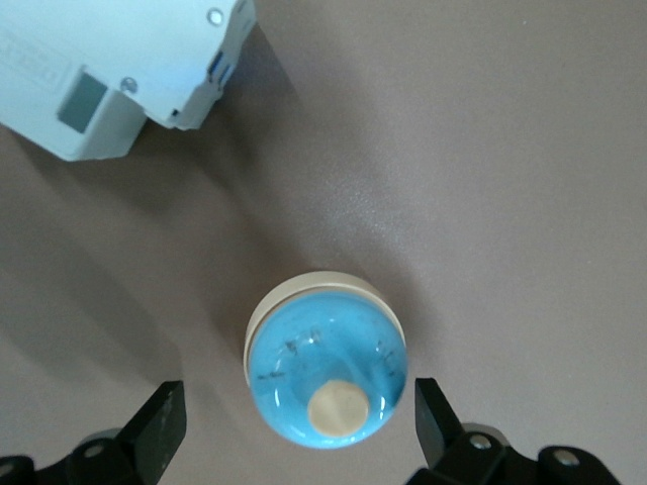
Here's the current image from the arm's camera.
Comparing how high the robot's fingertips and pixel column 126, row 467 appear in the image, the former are higher.
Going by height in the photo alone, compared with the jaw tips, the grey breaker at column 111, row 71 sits higher.
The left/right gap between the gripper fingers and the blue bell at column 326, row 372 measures 1.1 centimetres to the right.
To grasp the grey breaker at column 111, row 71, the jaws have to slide left.
